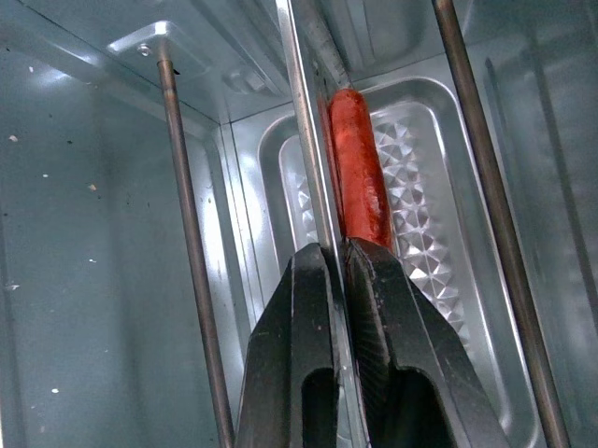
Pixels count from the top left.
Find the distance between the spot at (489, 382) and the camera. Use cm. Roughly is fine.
22 centimeters
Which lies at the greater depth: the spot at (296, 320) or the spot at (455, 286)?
the spot at (455, 286)
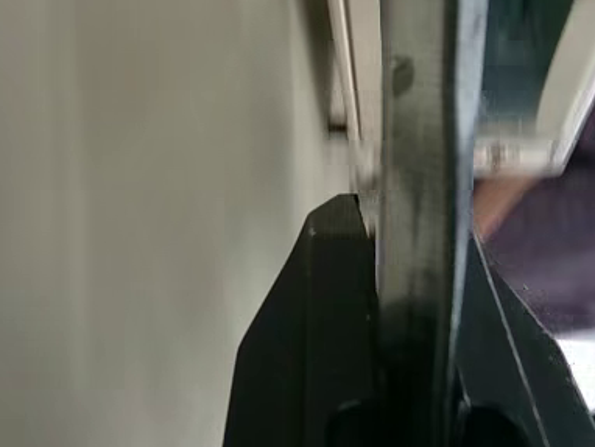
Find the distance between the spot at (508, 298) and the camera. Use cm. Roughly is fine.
7 centimeters
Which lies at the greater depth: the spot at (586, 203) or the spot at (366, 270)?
the spot at (586, 203)
